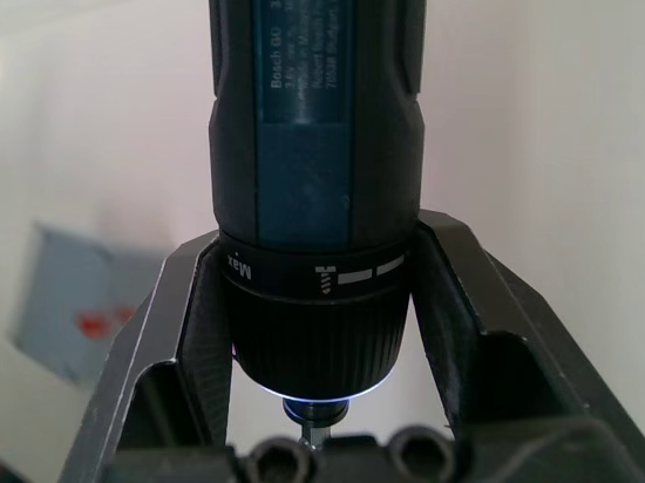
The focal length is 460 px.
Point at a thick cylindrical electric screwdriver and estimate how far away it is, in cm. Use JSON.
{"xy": [318, 1], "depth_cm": 6.1}
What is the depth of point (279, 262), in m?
0.07
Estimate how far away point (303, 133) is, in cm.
6.5
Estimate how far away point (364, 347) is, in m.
0.08
